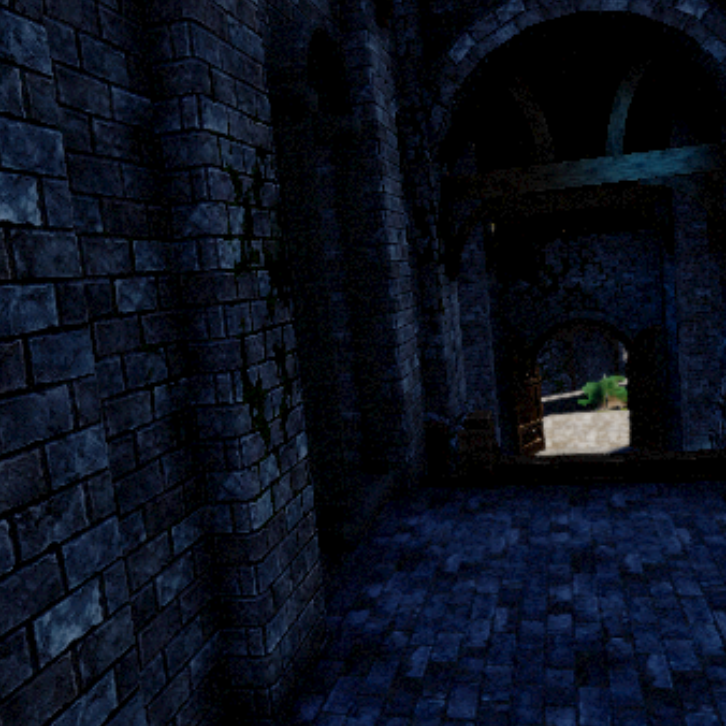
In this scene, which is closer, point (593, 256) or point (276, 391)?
point (276, 391)

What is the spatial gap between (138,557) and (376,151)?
515 cm

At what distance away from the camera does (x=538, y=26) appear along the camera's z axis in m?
9.49

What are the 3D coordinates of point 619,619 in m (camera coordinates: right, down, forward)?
(1.81, 1.79, 4.75)

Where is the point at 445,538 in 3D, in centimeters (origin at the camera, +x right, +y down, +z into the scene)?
(81, 165, 654)

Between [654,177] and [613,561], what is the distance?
6.77 m

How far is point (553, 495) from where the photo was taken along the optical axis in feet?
24.1

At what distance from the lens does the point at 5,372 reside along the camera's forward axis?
2329mm

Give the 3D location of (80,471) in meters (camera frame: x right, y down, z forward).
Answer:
(-1.04, 0.40, 2.64)

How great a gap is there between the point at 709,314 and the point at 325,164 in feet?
38.8

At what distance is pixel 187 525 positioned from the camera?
3861 millimetres

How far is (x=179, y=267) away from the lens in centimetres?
383

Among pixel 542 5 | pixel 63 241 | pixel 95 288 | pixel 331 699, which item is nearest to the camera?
pixel 63 241

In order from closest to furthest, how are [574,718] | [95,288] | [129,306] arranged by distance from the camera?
[95,288] → [129,306] → [574,718]

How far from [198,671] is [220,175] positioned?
2729 mm

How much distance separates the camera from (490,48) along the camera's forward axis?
31.7 ft

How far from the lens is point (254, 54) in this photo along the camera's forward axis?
4.34 m

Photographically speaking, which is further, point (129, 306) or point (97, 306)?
point (129, 306)

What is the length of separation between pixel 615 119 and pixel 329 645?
882 cm

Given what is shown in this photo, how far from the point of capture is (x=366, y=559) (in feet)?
20.6

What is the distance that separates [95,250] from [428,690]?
10.4 ft

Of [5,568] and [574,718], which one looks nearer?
[5,568]

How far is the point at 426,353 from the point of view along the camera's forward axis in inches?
411
